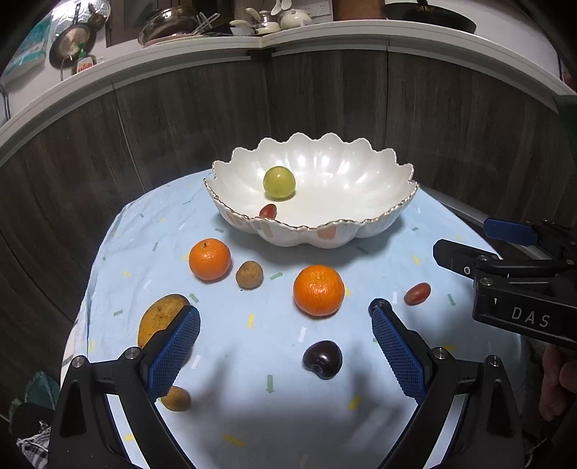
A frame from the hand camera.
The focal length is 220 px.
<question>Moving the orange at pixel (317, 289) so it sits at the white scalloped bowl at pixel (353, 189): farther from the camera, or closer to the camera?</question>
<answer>farther</answer>
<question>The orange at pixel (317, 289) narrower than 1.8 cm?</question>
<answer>no</answer>
